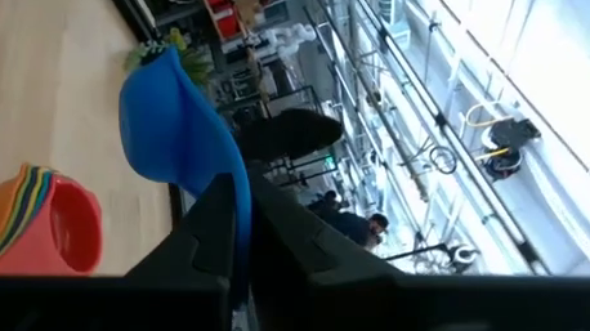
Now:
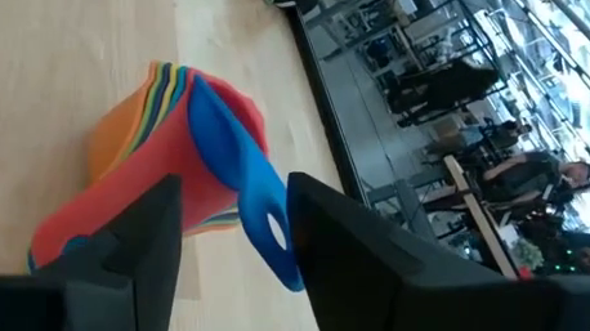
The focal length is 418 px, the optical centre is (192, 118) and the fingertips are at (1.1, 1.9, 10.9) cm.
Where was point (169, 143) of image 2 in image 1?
[33, 247]
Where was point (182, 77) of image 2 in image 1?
[46, 180]
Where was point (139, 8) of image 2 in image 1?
[27, 86]
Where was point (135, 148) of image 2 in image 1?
[1, 247]
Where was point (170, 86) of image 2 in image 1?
[37, 187]
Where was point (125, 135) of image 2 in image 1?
out of view
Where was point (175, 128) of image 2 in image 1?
[39, 231]
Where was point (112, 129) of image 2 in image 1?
out of view
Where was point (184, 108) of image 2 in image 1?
[48, 212]
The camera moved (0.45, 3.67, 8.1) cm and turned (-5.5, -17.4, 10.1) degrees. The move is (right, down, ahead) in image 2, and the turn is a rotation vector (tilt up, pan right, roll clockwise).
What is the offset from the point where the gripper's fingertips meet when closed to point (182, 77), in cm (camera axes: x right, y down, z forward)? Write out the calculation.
Match in image 1: (46, 180)
Lens distortion: small
Without the rotation = (46, 180) rotated by (5.5, 17.4, -10.1) degrees = (187, 149)
Shift in y = 149 - 77 = 72 px
Pixels from centre = 149 - 118 = 31 px
Depth = (focal length · move down - pixels from centre · move ahead) / shift = (418 · 3.67 - 31 · 8.1) / 72 = (1534.06 - 251.1) / 72 = 1282.96 / 72 = 17.8 cm
Right of the camera = (x - centre x) · depth / focal length = (182 - 192) · 17.8 / 418 = -0.4 cm
Down from the camera = (y - centre y) · depth / focal length = (77 - 118) · 17.8 / 418 = -1.7 cm
Offset = (right, down, depth) - fingertips = (-0.4, -1.7, 17.8) - (1.1, 1.9, 10.9) = (-1.5, -3.6, 6.9) cm
Between the fingers? no
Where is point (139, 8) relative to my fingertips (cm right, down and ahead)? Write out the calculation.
Match in image 1: (27, 86)
Lens distortion: small
Without the rotation = (27, 86) rotated by (5.5, 17.4, -10.1) degrees = (154, 66)
Shift in y = 66 - 8 = 58 px
Pixels from centre = 66 - 118 = -52 px
Depth = (focal length · move down - pixels from centre · move ahead) / shift = (418 · 3.67 - (-52) · 8.1) / 58 = (1534.06 - (-421.2)) / 58 = 1955.26 / 58 = 33.7 cm
Right of the camera = (x - centre x) · depth / focal length = (139 - 192) · 33.7 / 418 = -4.3 cm
Down from the camera = (y - centre y) · depth / focal length = (8 - 118) · 33.7 / 418 = -8.9 cm
Offset = (right, down, depth) - fingertips = (-4.3, -8.9, 33.7) - (1.1, 1.9, 10.9) = (-5.4, -10.8, 22.8) cm
Between the fingers? no
